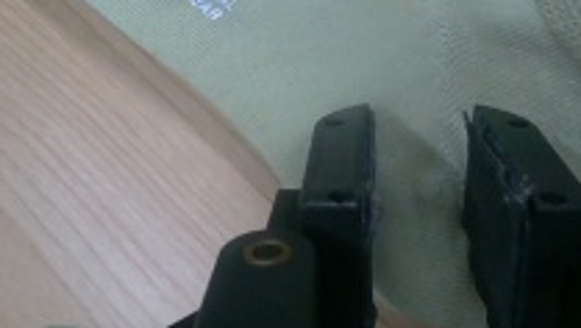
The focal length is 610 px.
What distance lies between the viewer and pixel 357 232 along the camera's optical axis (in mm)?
74

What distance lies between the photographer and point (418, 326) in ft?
0.342

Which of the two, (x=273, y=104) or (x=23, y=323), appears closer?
(x=273, y=104)

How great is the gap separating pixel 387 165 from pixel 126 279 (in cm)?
6.2

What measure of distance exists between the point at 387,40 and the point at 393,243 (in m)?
0.034

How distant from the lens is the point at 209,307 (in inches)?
2.52

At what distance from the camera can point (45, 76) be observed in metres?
0.142

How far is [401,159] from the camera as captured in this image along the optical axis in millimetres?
95

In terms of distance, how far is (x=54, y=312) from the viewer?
129 mm

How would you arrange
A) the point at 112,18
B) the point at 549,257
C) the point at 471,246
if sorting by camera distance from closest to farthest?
the point at 549,257, the point at 471,246, the point at 112,18

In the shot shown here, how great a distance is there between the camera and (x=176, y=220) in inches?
5.00

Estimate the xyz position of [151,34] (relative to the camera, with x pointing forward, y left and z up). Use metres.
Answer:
(0.115, 0.026, 0.024)

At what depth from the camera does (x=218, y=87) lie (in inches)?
4.27

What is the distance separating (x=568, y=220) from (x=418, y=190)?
2.8cm

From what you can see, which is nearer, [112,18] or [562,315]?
[562,315]

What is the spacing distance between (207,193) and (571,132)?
2.83 inches

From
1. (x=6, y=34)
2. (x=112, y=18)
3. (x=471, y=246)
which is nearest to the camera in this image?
(x=471, y=246)

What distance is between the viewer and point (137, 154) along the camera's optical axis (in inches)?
5.21

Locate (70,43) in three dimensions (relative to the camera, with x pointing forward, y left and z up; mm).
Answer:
(143, 50, 28)

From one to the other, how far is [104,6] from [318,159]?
2.47 inches

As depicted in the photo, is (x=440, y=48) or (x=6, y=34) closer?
(x=440, y=48)

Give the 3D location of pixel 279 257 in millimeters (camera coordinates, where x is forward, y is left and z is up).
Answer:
(72, 1, -11)
